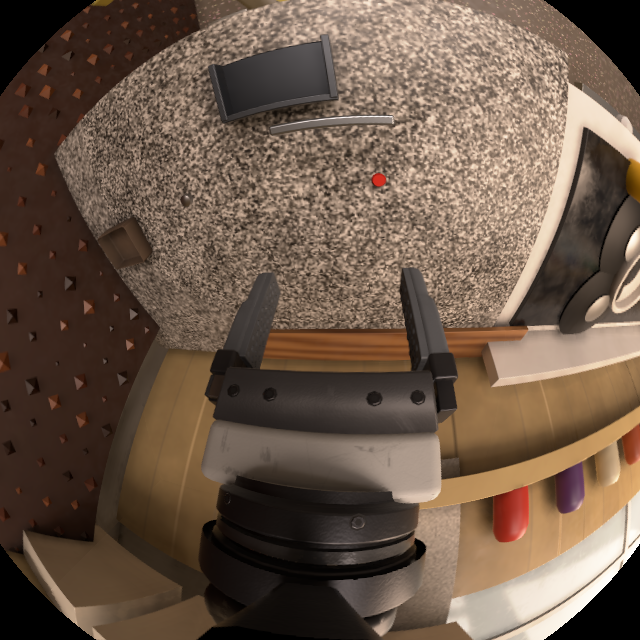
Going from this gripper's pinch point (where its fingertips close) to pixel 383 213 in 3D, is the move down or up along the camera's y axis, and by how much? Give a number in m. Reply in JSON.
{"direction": "up", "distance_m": 0.146}

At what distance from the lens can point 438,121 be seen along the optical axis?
0.680 ft

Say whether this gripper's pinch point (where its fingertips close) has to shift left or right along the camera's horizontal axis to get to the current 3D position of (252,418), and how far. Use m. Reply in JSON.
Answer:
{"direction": "left", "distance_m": 0.030}

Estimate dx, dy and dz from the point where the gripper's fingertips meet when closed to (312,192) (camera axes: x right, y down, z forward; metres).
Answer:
(-0.021, -0.172, 0.194)

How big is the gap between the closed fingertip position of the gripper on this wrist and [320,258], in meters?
0.30

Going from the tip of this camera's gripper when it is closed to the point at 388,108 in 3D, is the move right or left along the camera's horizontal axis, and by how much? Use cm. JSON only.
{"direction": "right", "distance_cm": 7.9}

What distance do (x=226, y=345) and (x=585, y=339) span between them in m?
1.04

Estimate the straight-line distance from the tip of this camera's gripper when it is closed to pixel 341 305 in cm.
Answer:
38.4

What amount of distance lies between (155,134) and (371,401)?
0.46 metres

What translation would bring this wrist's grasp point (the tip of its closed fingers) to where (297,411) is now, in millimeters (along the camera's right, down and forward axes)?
(-16, 49, -64)

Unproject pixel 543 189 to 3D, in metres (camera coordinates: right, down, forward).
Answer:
(0.382, -0.223, 0.226)

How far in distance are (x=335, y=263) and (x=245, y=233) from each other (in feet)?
0.57

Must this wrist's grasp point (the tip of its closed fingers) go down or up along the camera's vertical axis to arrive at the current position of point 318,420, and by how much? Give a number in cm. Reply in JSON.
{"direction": "down", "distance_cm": 5.0}

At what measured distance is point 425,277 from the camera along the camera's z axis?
0.42 m

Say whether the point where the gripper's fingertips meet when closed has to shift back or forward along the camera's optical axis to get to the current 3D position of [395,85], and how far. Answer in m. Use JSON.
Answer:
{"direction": "forward", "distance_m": 0.052}

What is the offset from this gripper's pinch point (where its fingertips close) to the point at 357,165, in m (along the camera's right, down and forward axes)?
(0.043, -0.197, 0.153)

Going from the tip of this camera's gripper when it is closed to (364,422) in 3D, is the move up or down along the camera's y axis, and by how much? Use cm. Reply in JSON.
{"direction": "down", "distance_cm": 5.0}

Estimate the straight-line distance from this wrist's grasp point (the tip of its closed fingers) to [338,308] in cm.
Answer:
39.1

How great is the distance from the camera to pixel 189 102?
199 mm

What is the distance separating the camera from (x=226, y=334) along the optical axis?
64.9 centimetres
